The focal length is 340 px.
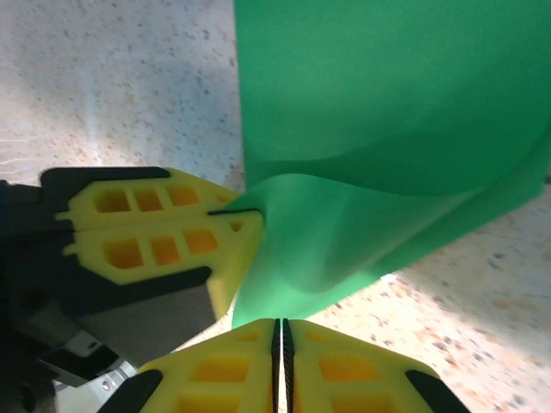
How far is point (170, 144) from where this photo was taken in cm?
16.7

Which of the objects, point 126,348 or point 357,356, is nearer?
point 357,356

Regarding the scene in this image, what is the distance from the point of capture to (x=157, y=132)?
0.17m

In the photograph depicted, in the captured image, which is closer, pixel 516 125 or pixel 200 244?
pixel 516 125

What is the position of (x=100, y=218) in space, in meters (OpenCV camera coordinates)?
(-0.052, 0.003, 0.099)

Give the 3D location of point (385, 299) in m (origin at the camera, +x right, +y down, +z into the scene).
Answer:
(0.036, 0.030, 0.112)

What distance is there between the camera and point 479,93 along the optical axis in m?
0.08

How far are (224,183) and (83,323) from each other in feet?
0.27

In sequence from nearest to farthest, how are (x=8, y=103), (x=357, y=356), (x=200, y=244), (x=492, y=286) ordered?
(x=357, y=356) → (x=492, y=286) → (x=200, y=244) → (x=8, y=103)

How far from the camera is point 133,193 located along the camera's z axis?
110 millimetres

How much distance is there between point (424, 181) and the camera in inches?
3.63

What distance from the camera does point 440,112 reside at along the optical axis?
0.283 ft

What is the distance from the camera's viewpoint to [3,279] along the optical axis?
0.09 metres

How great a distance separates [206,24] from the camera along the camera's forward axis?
0.430ft

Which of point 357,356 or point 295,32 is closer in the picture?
point 357,356

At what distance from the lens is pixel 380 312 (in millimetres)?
115

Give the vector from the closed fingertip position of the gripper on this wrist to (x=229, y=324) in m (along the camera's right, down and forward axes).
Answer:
(-0.027, 0.027, 0.086)

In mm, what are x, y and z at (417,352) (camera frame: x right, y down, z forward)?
(46, 47, 110)

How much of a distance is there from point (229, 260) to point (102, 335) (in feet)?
0.13

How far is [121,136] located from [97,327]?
0.14m

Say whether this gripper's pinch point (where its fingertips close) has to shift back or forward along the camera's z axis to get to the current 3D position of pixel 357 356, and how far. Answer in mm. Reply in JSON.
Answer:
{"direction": "back", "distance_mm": 24}

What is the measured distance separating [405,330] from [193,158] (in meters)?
0.11

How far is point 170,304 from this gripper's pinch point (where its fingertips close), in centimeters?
3.2

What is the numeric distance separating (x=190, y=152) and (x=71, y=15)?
12.5 cm

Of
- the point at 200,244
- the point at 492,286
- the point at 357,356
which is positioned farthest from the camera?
the point at 200,244

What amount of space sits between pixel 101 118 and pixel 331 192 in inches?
6.56

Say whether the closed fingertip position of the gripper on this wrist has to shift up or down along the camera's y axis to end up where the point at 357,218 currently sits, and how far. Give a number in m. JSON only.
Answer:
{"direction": "up", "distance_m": 0.032}
